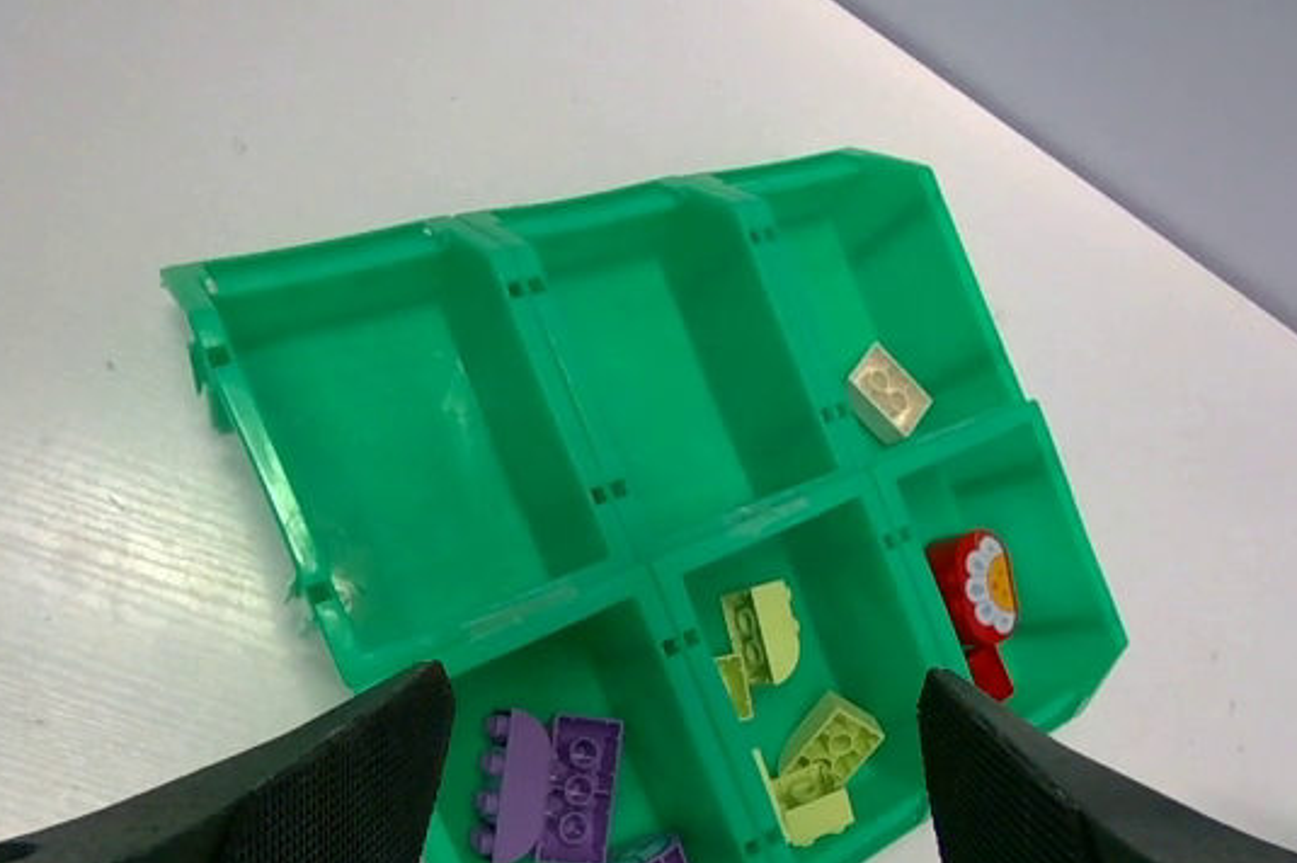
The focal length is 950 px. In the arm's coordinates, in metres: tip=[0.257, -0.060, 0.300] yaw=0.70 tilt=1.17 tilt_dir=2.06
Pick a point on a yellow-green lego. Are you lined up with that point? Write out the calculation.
Yellow-green lego: pixel (762, 624)
Spot straight below the gripper: (398, 748)
Error right in the picture ≈ 0.154 m
Error up in the picture ≈ 0.062 m
Picture right, in the arm's axes = (cos(yaw), sin(yaw)) = (cos(0.70), sin(0.70)) = (0.765, 0.644)
Picture up, in the arm's axes = (-sin(yaw), cos(yaw)) = (-0.644, 0.765)
Move = error right × picture right + error up × picture up = 0.154 × (0.765, 0.644) + 0.062 × (-0.644, 0.765) = (0.078, 0.147) m
New position = tip + move = (0.257, -0.060) + (0.078, 0.147) = (0.335, 0.087) m
Length of the move = √(0.078² + 0.147²) = 0.166 m
Lined up (within 0.02 m)? 0.166 ≥ 0.02, so no
